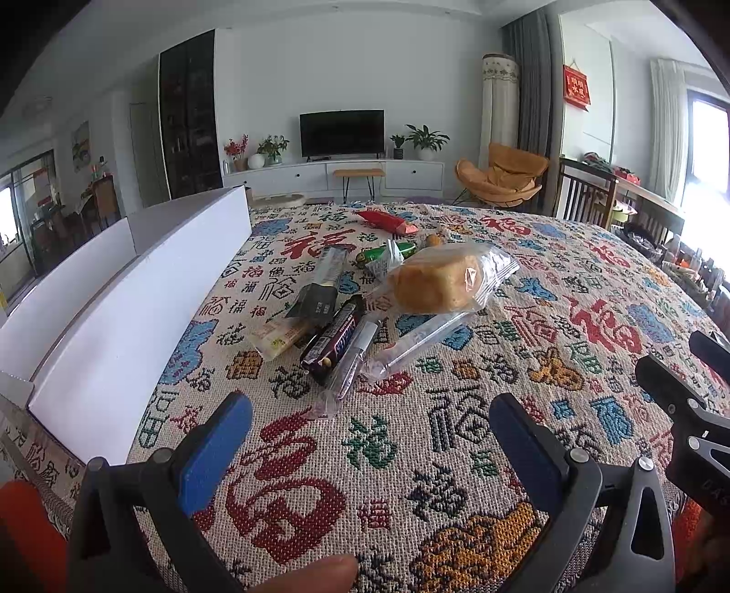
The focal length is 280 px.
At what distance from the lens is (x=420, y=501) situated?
0.140 metres

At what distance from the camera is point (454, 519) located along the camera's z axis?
128 mm

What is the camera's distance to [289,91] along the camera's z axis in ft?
7.107

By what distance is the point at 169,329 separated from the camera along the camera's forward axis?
23.4 centimetres

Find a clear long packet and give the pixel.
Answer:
[411,340]

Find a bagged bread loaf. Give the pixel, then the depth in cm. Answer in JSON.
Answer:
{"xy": [438, 285], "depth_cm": 24.2}

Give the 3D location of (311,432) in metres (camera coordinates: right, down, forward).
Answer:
(-0.040, 0.082, 0.181)

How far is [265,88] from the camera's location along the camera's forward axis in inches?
83.09

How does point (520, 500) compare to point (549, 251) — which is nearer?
point (520, 500)

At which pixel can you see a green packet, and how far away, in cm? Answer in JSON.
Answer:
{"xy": [373, 255], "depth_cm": 36.5}

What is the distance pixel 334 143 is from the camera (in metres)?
2.519

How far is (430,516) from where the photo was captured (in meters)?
0.131

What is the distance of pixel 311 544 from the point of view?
117 mm

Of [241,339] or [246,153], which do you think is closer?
[241,339]

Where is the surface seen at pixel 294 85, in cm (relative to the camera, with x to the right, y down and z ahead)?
(-77.6, -236.5, 213.1)

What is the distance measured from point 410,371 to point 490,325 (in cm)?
10.8

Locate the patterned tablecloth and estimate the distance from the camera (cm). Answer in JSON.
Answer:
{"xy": [456, 438], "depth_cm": 17.5}

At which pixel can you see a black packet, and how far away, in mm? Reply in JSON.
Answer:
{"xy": [317, 304], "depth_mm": 254}

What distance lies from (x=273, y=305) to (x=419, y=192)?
2.736 meters

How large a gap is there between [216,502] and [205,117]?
344.7 centimetres

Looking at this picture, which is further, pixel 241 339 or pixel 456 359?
pixel 241 339

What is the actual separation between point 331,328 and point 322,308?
0.023m

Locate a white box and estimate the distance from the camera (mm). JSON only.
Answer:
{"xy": [132, 306], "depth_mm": 176}
